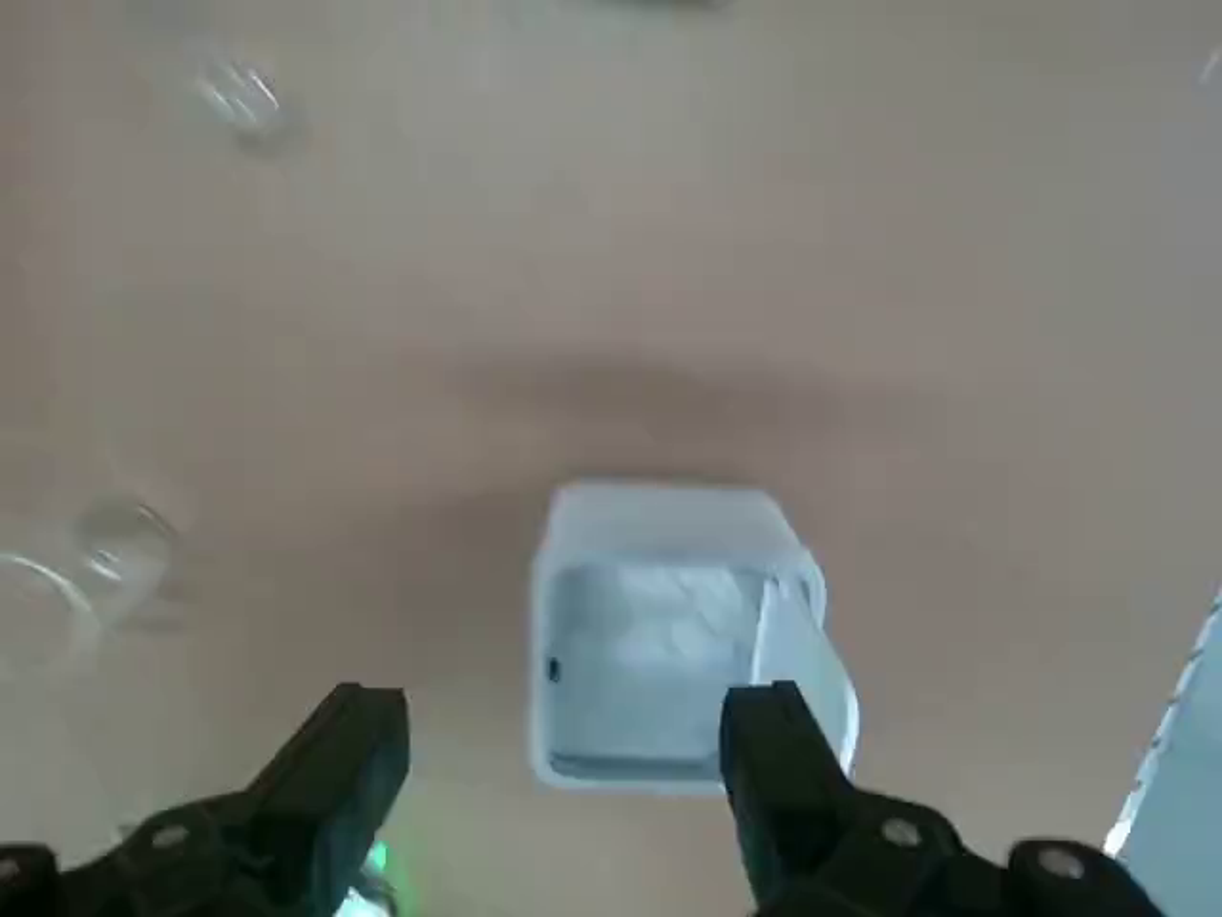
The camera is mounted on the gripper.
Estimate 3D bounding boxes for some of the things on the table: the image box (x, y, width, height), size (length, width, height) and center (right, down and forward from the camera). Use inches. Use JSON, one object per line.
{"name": "white plastic container", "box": [531, 481, 328, 312], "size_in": [5.9, 5.6, 8.0], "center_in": [1.2, 4.3, 15.9]}

